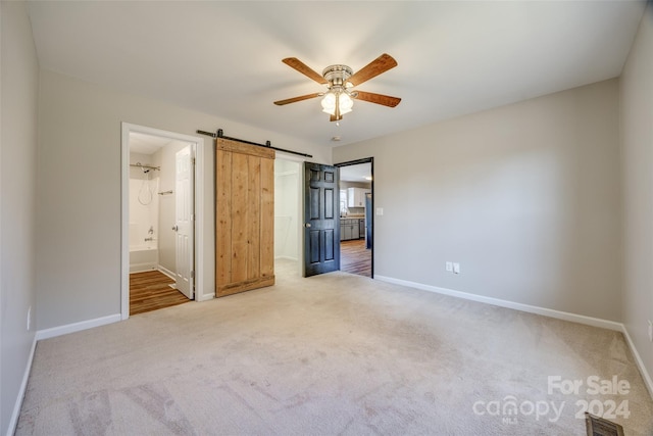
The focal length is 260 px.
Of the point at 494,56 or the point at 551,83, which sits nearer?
the point at 494,56

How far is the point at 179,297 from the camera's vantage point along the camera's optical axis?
354 cm

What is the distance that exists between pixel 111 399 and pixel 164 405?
0.35 m

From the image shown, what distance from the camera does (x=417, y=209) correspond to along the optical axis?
399cm

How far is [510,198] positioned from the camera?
10.2 feet

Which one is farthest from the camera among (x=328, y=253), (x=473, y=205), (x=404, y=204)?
(x=328, y=253)

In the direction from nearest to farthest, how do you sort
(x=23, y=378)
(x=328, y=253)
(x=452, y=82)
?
(x=23, y=378) < (x=452, y=82) < (x=328, y=253)

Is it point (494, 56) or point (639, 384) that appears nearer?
point (639, 384)

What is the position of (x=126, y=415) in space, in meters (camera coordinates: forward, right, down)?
(1.47, -1.12, 1.10)

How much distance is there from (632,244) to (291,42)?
10.4 ft

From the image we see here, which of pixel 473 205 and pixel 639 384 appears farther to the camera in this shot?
pixel 473 205

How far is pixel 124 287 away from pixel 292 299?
183cm

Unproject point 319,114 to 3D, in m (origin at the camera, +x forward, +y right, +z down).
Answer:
(3.45, -0.09, -1.35)

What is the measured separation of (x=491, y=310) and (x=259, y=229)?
319 cm

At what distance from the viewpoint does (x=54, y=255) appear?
2422mm

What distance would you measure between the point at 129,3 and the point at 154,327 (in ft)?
8.66

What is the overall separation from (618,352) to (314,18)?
135 inches

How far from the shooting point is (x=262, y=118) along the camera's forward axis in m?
3.62

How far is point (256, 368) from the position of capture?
1916 millimetres

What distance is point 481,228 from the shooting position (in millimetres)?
3361

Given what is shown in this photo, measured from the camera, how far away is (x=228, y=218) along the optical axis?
12.0ft

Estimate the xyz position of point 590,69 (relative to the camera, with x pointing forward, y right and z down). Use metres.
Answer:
(2.39, 2.38, -1.34)

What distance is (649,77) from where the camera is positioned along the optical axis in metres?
1.69
